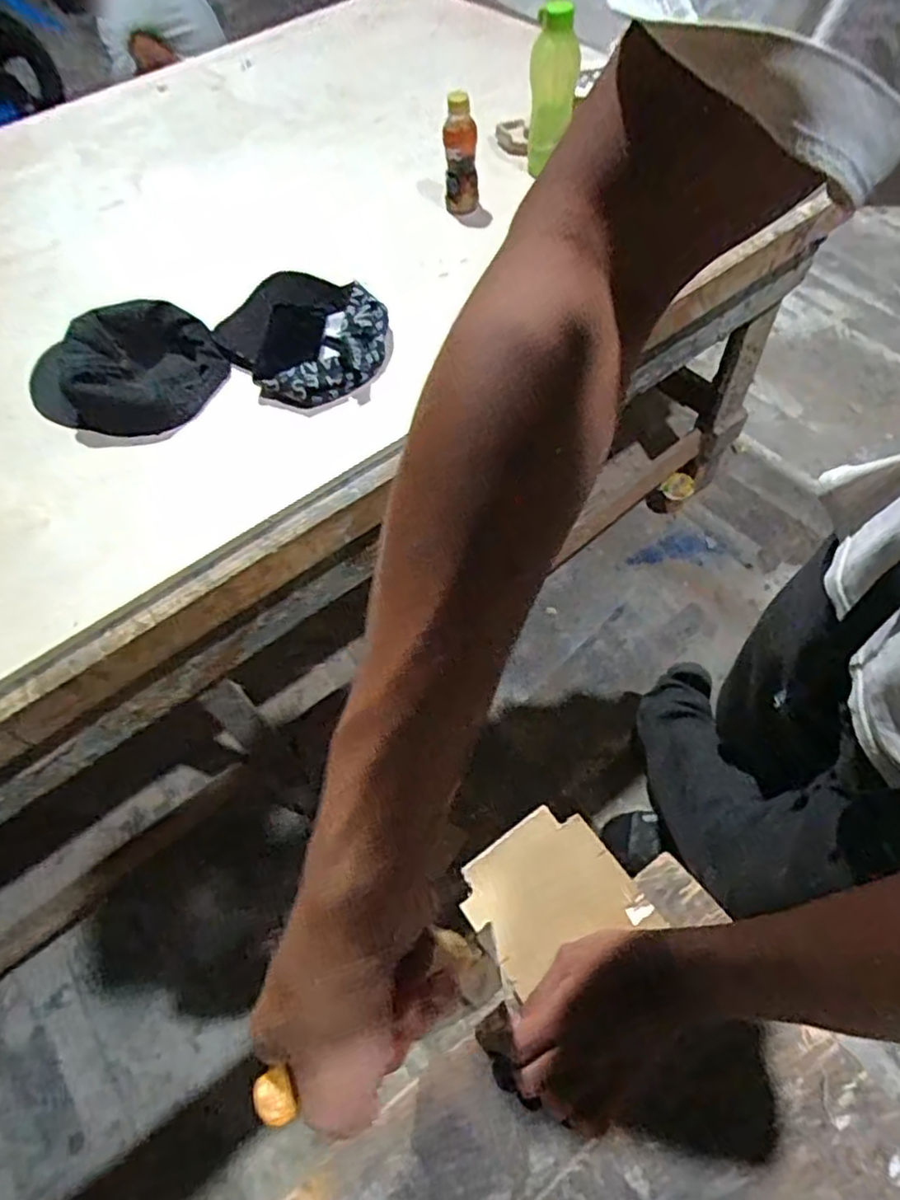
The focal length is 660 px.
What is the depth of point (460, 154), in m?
0.958
